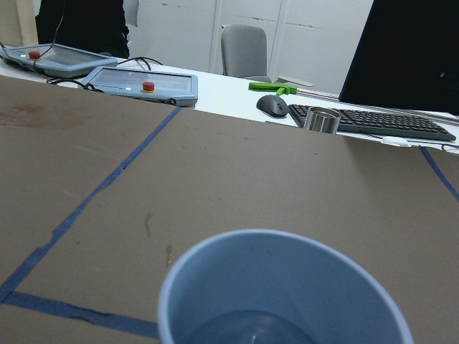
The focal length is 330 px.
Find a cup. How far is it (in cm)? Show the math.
Position in the image: (323, 120)
Edges: (306, 116), (338, 123)
Size in pixels = √((338 − 306)² + (123 − 116)²) = 33 px
Physical size ≈ 5.6 cm
Distance = focal length × physical size / size in pixels = 330 × 5.6 / 33 = 56.0 cm
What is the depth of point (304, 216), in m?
0.336
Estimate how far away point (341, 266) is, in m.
0.185
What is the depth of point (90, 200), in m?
0.312
